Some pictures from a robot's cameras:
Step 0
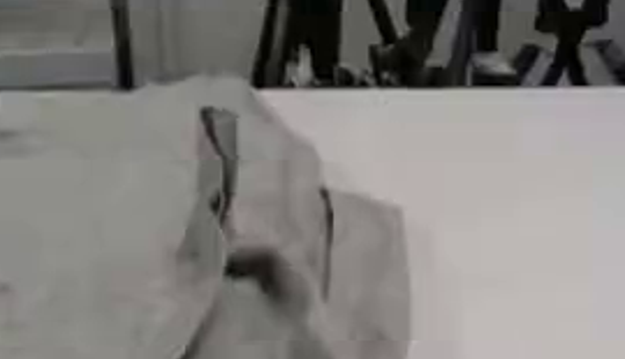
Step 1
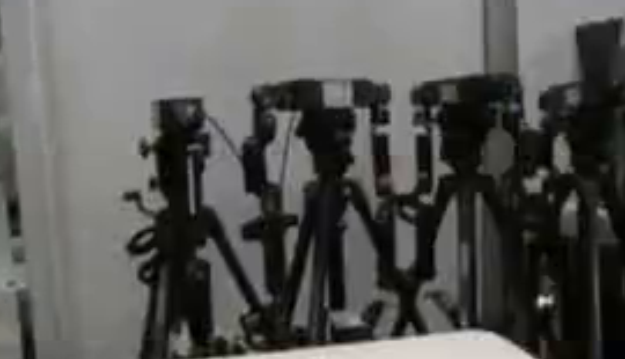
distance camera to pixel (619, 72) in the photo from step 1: 174.4 cm
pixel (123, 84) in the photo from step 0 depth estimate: 84.9 cm
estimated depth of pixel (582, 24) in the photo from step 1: 198.5 cm
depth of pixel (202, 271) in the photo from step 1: 114.4 cm
